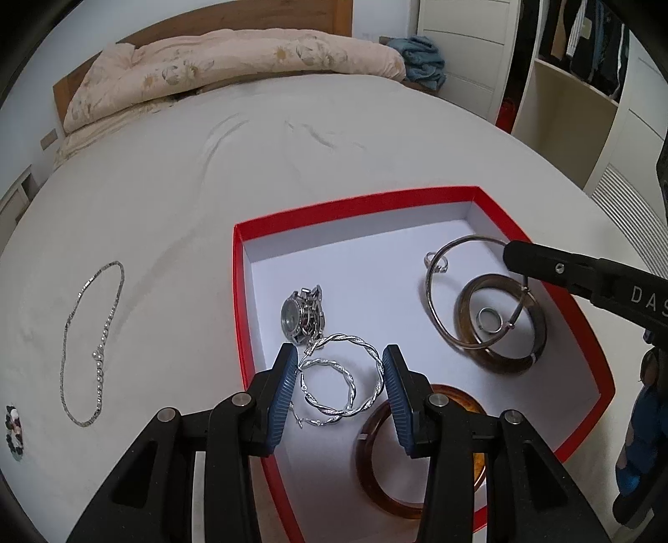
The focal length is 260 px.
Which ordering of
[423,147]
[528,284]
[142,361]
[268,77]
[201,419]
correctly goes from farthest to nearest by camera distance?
[268,77]
[423,147]
[528,284]
[142,361]
[201,419]

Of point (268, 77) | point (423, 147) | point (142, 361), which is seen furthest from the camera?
point (268, 77)

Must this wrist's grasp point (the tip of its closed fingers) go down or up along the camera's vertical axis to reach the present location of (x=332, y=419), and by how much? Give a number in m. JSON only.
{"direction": "down", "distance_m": 0.038}

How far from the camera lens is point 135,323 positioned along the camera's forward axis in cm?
15.0

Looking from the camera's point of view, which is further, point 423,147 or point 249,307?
point 423,147

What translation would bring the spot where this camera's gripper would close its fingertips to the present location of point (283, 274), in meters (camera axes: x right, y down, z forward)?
(-0.040, -0.042, 0.050)

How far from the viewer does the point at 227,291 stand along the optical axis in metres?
0.17

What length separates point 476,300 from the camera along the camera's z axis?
0.546 ft

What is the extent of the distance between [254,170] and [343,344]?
0.24 metres

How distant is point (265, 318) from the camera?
0.16 m

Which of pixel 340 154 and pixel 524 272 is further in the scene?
pixel 340 154

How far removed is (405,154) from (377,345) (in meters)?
0.28

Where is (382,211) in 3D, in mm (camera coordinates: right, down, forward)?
(33, -55, 190)

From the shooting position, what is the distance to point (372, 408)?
0.13 m

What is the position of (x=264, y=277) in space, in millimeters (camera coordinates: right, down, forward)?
(-54, -5, 179)

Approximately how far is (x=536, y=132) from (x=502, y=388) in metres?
1.68

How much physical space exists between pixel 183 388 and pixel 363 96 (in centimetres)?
71.2

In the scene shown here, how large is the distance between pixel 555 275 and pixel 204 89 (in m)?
1.23

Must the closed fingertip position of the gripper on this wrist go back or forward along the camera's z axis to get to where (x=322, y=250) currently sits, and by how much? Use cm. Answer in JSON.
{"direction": "forward", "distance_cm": 6.3}

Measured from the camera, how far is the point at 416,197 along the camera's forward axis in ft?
0.62

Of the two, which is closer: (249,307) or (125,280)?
(249,307)

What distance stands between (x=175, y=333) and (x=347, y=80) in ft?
3.24

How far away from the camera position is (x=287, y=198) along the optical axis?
0.24 metres

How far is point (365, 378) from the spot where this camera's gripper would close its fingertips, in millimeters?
25

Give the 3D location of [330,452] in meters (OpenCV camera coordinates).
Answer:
(-0.005, 0.088, 0.114)

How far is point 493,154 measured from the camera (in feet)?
1.20

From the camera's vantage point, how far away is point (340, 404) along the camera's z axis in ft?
0.43
